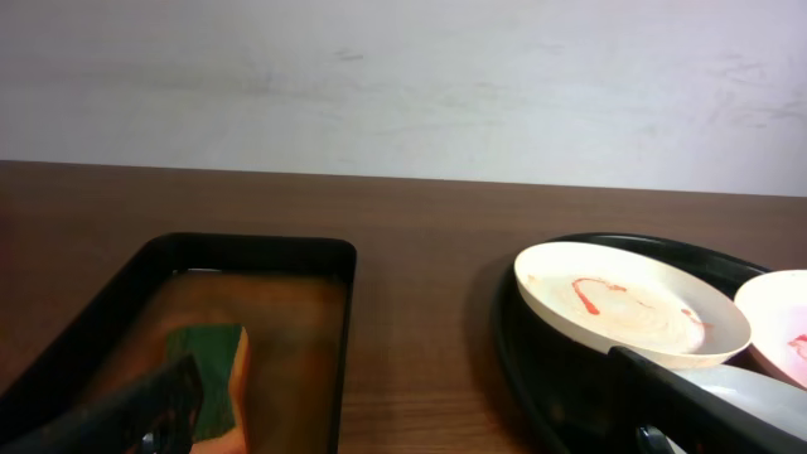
Q: what's the side-to-side gap from the fingers to the tray at (178, 256)
A: 21.0 cm to the left
Q: Please report the left/right offset of the white plate at (612, 296) from the gripper.
A: 19.3 cm to the right
Q: What advance is still needed to bring the fingertips level with the white plate at (612, 296)?
A: around 24.1 cm
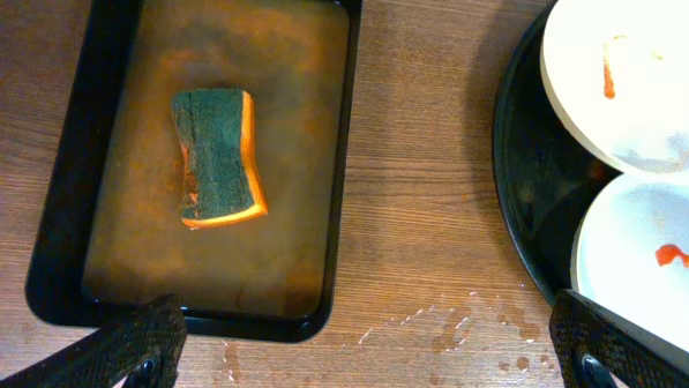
Q: what's the side-to-side gap from the fingers to the tray at (62, 305)
A: 19.8 cm to the left
Q: Please report the left/right offset of the white plate at (644, 215) from the gripper.
A: 21.7 cm to the right
Q: What advance is still needed to bring the fingertips level with the white plate at (644, 215)?
A: around 18.1 cm
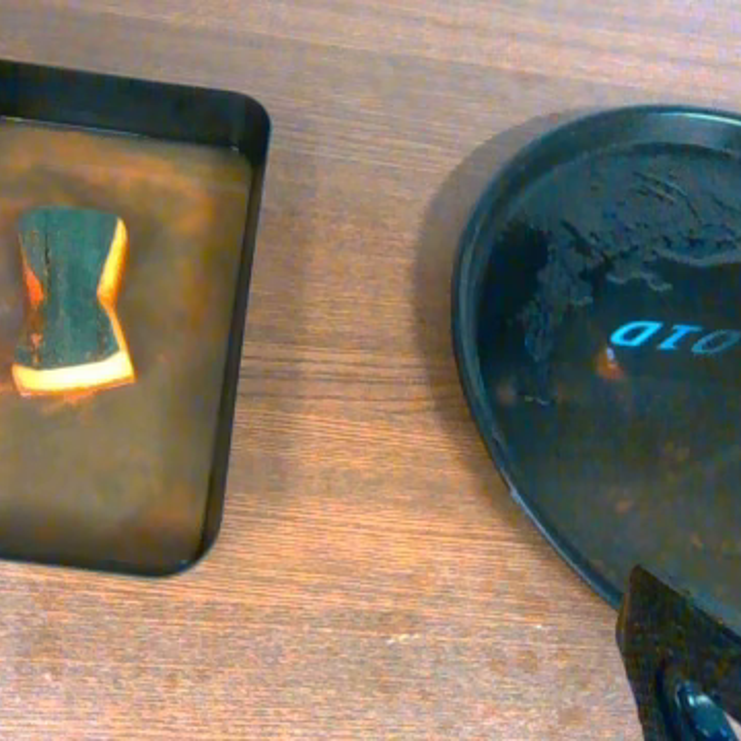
Q: what's the side-to-side gap from the fingers to the sponge
A: 10.3 cm to the left
Q: What advance is still needed to bring the fingertips level with the sponge?
A: around 21.3 cm
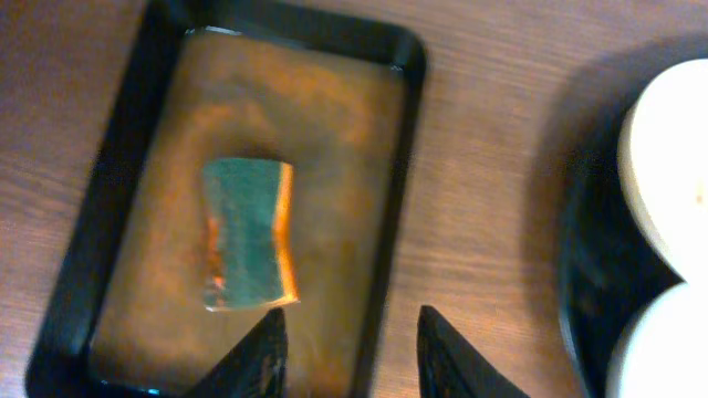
Q: what's the side-to-side gap from the fingers to the tray at (305, 29)
A: 3.4 cm to the left
Q: What advance is still needed to bring the fingertips level with the tray at (305, 29)?
A: around 21.0 cm
